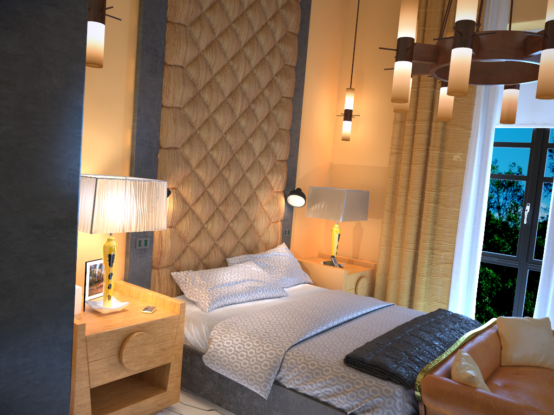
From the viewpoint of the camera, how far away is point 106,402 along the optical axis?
2.71 metres

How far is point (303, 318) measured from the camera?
10.3ft

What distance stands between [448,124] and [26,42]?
3.72 meters

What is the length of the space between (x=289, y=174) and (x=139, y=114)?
1.79 m

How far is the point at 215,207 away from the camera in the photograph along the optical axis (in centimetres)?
389

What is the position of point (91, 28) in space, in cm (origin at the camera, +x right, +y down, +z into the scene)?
(-88, -90, 227)

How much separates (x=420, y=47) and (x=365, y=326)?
1780 mm

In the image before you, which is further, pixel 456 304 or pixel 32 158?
pixel 456 304

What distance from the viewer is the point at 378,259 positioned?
4.79m

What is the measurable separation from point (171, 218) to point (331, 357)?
1.59 m

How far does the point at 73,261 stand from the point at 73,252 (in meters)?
0.04

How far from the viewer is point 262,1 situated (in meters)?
4.05

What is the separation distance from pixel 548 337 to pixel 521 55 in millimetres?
1926

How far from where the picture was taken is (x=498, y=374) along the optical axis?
2.99 metres

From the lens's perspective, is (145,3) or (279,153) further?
(279,153)

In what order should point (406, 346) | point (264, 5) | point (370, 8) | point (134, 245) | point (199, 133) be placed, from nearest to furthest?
point (406, 346), point (134, 245), point (199, 133), point (264, 5), point (370, 8)

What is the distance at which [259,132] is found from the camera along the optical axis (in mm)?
4202

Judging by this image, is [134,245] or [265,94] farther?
[265,94]

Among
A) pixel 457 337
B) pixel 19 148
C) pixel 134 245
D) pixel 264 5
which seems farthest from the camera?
pixel 264 5

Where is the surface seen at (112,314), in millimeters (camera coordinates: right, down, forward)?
(-961, 566, 2808)

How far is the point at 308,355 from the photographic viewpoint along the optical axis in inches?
106

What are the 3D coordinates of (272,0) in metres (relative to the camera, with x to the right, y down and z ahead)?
(-0.04, -1.86, 4.11)

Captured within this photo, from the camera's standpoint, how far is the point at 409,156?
4577mm
